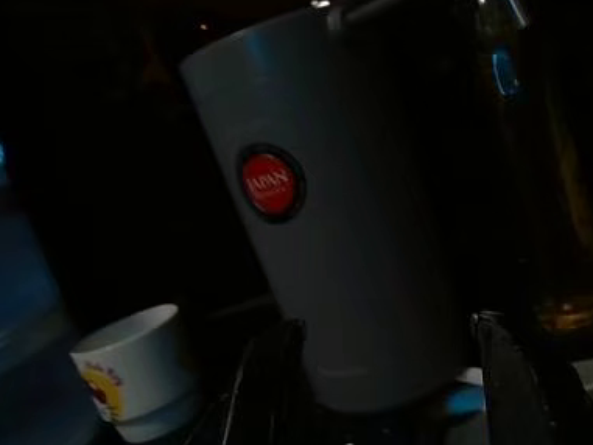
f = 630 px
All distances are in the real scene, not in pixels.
the spot at (268, 148) / the spot at (232, 41) distance: 6 cm
the grey canister @ (344, 254) camera depth: 37 cm
which farther the spot at (232, 41) or the spot at (590, 274): The spot at (590, 274)
lens-to-spot at (378, 363) distance: 38 cm
the spot at (364, 165) distance to camera: 37 cm
the spot at (268, 148) camera range: 36 cm
range to the spot at (380, 128): 37 cm
the spot at (357, 151) distance to camera: 37 cm
